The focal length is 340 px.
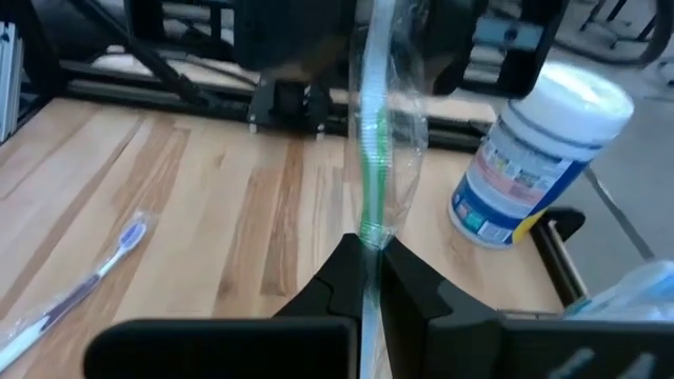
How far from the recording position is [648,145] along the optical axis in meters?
2.510

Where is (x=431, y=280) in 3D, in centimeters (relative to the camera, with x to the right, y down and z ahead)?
(2.0, 1.9, 7.3)

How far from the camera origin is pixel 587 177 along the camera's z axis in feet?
6.987

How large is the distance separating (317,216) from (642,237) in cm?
217.1

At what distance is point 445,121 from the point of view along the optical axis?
0.623 metres

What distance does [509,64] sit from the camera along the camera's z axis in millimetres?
160

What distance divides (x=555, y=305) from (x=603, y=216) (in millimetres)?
1917

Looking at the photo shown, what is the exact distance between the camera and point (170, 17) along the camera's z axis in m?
0.145

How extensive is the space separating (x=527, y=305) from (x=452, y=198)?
161 millimetres

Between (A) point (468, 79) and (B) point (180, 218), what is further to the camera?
(B) point (180, 218)

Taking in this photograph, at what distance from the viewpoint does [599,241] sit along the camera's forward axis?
174.0 centimetres

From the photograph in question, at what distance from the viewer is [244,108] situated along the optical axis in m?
0.549

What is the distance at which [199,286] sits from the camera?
35.6 centimetres

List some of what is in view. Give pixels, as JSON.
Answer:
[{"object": "clear wrapper", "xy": [371, 158]}]

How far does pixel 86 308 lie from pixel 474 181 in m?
0.441

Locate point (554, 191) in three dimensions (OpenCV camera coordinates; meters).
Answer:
(0.237, 0.000, 0.371)

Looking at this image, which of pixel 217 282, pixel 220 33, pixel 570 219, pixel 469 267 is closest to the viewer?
pixel 220 33

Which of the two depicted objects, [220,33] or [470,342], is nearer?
[470,342]
